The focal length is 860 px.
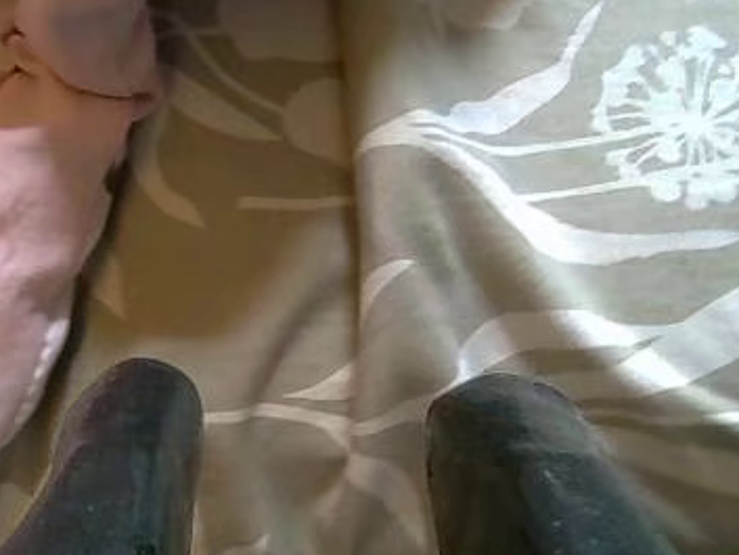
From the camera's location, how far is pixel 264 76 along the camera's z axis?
260mm

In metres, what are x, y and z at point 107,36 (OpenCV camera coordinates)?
(-0.070, -0.064, 0.223)

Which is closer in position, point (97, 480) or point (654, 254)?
point (97, 480)

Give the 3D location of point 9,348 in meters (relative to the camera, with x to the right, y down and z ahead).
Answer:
(-0.105, 0.020, 0.232)

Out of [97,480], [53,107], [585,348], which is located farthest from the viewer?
[585,348]

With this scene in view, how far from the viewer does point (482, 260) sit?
0.255 metres

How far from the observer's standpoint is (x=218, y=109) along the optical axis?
10.15 inches

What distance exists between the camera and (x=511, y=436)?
0.085m

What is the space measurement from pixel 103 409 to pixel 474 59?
218mm

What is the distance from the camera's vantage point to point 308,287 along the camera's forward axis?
0.249 m

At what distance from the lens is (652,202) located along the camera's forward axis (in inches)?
10.86

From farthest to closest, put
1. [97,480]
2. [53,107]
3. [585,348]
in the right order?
[585,348] > [53,107] > [97,480]

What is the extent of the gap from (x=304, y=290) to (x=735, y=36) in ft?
0.527

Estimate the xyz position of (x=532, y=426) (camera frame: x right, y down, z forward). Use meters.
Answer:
(0.016, 0.015, 0.087)

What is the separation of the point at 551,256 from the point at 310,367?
0.080 m

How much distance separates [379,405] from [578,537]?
0.596 ft

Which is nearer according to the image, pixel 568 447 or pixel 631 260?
pixel 568 447

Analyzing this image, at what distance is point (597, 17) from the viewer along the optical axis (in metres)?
0.289

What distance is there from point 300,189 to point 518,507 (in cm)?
18.9

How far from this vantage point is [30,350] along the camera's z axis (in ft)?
0.771

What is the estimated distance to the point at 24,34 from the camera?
0.745ft
